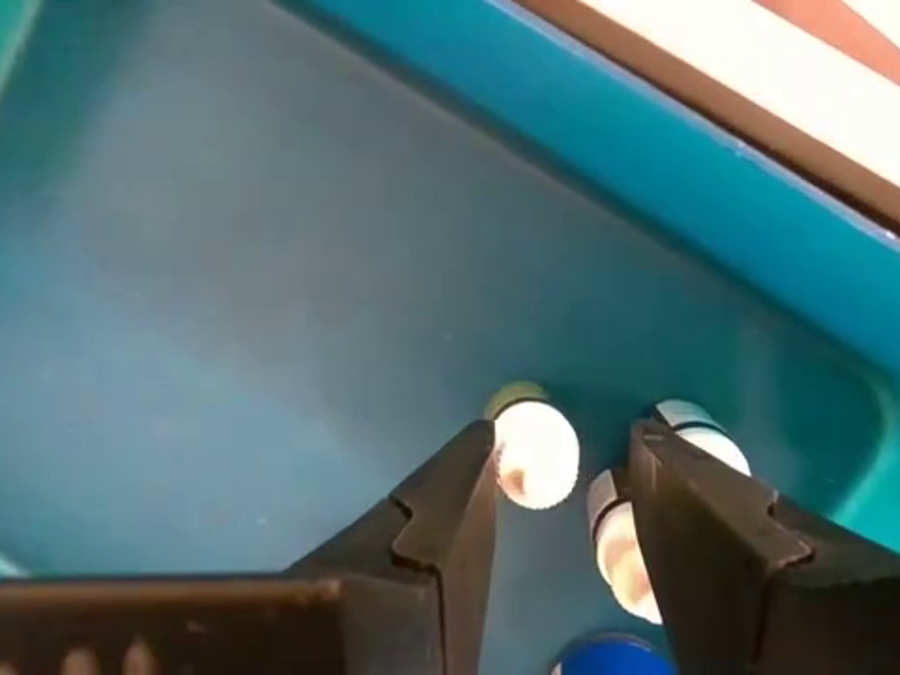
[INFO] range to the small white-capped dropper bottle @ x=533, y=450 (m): 0.110
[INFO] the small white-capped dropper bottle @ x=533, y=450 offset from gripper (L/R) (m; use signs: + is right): -0.006
